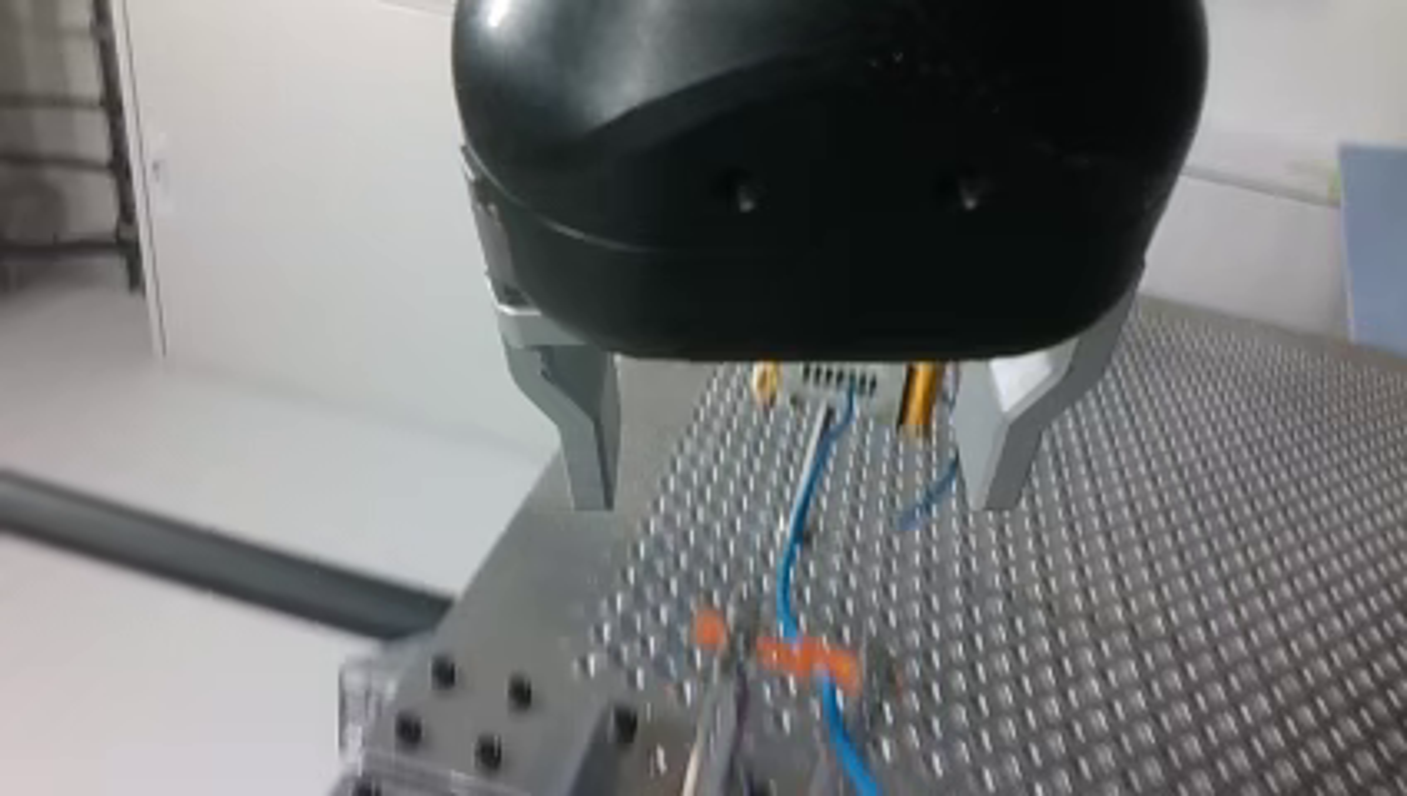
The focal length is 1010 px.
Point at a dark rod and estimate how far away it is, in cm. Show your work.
Pixel: (104, 532)
Opposite edges: (211, 589), (225, 538)
Size in the image = sqrt((225 - 211)**2 + (589 - 538)**2) = 53 px
Actual size ~ 2.4 cm
Depth = focal length * actual size / size in the image = 1010 * 2.4 / 53 = 45.7 cm
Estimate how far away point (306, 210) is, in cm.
156.5
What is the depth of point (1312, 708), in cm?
46.3
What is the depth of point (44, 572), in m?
1.32
